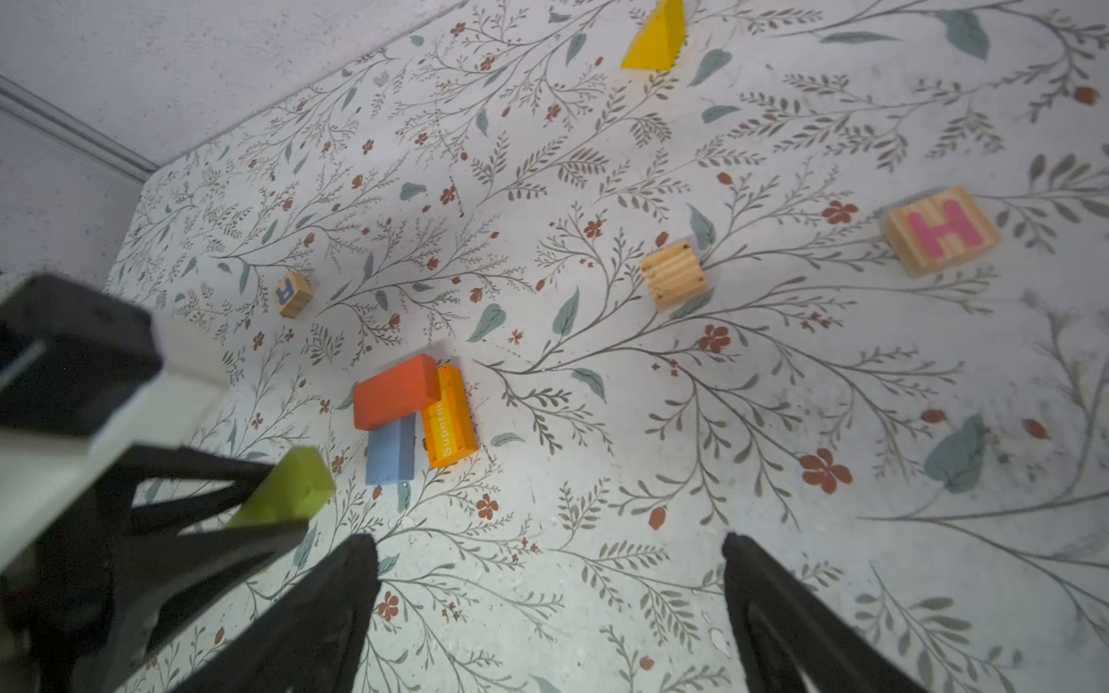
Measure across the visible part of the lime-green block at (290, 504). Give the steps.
Physical span ≈ 3.1 cm
Opposite edges: (263, 481), (308, 519)
Apparent span = √((308 − 263)² + (519 − 481)²) = 59 px
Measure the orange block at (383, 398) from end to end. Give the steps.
Physical span ≈ 6.4 cm
Opposite edges: (353, 413), (437, 374)
Apparent span = √((437 − 353)² + (413 − 374)²) = 93 px
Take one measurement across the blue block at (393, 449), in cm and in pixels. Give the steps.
Physical span ≈ 3.3 cm
Opposite edges: (367, 448), (414, 450)
Apparent span = √((414 − 367)² + (450 − 448)²) = 47 px
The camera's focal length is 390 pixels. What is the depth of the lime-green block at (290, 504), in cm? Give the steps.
Distance = focal length × physical span ÷ apparent span = 390 × 3.1 ÷ 59 = 20.5 cm
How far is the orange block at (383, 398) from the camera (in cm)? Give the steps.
Distance = focal length × physical span ÷ apparent span = 390 × 6.4 ÷ 93 = 26.8 cm
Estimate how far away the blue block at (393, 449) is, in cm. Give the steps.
Distance = focal length × physical span ÷ apparent span = 390 × 3.3 ÷ 47 = 27.4 cm
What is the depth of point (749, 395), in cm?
20.0
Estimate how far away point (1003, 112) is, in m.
0.19
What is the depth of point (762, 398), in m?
0.20
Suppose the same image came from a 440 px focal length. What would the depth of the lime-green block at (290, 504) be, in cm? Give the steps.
Distance = focal length × physical span ÷ apparent span = 440 × 3.1 ÷ 59 = 23.1 cm
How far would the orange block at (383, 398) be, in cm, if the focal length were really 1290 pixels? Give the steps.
Distance = focal length × physical span ÷ apparent span = 1290 × 6.4 ÷ 93 = 88.8 cm
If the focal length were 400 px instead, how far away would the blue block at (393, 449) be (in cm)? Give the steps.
Distance = focal length × physical span ÷ apparent span = 400 × 3.3 ÷ 47 = 28.1 cm
